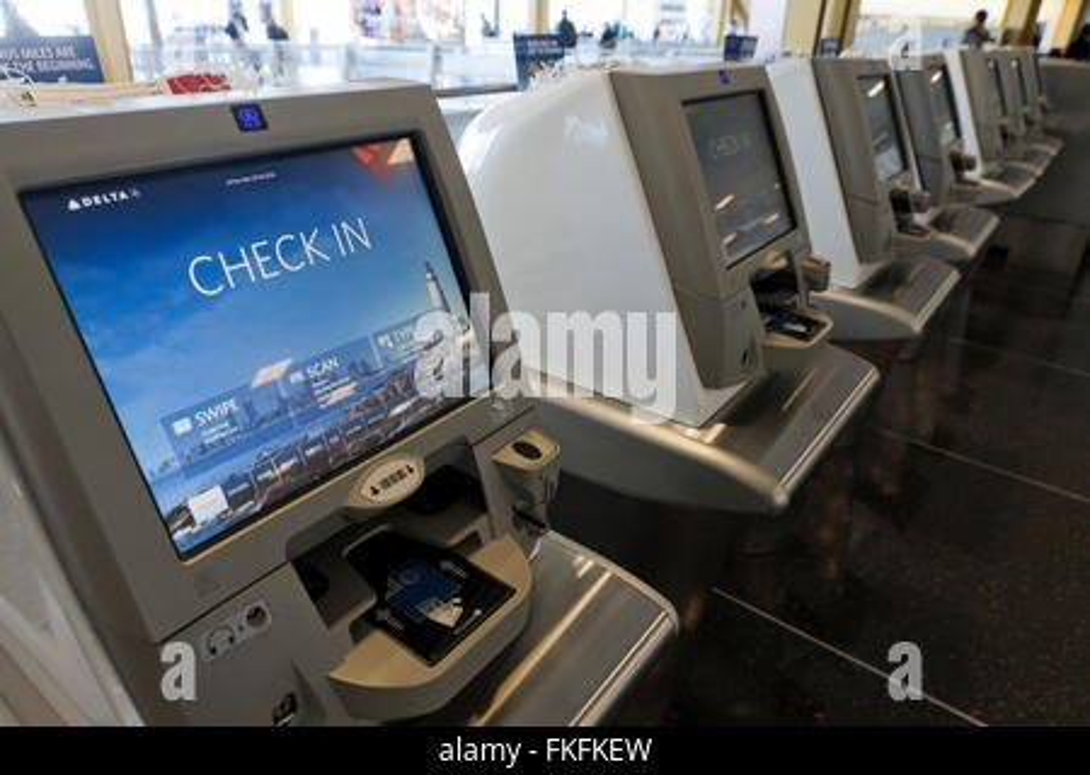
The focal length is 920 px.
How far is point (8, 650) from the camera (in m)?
0.721
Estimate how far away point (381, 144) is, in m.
0.770
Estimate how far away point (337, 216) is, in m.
0.748
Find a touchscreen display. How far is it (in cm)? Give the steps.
Pixel: (260, 318)
Opposite edges: (81, 333), (463, 299)
Size in the image = √((463 - 81)² + (333 - 299)²) = 384 px
True size ≈ 29.0 cm
Depth = focal length · true size / size in the image = 920 · 29.0 / 384 = 69.5 cm
